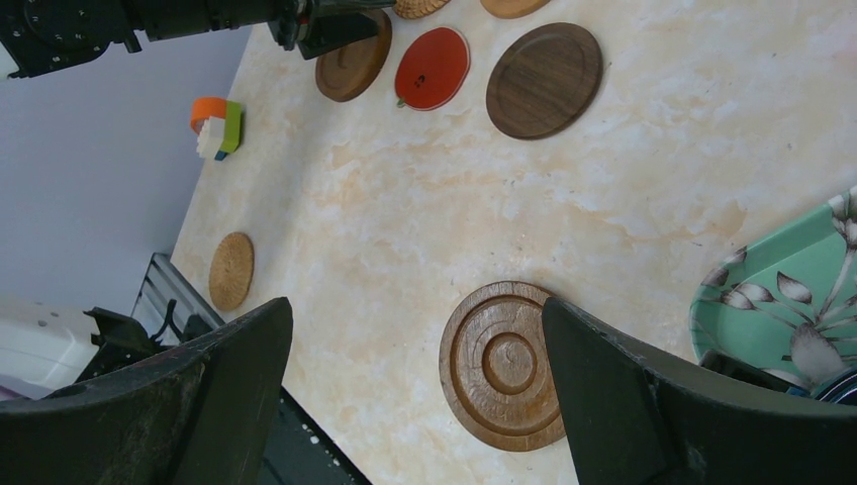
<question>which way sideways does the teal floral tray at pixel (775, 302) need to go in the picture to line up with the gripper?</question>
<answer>left</answer>
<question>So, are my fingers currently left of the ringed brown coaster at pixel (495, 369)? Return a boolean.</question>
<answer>true</answer>
